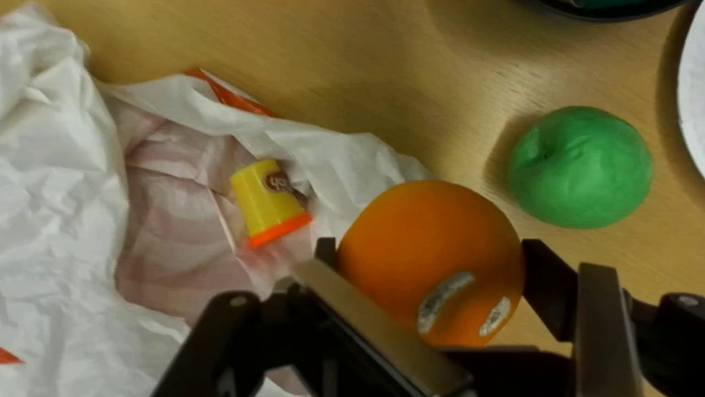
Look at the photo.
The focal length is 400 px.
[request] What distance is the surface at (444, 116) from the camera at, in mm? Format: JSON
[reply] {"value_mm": 307}
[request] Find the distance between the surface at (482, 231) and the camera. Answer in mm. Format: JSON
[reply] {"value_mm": 140}
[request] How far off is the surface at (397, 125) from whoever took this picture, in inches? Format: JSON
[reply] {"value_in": 12.3}
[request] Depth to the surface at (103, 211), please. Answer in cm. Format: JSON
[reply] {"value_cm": 25.0}
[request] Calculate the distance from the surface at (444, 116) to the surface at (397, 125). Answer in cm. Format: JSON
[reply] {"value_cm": 3.6}
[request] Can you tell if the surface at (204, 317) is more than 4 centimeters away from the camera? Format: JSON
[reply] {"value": true}
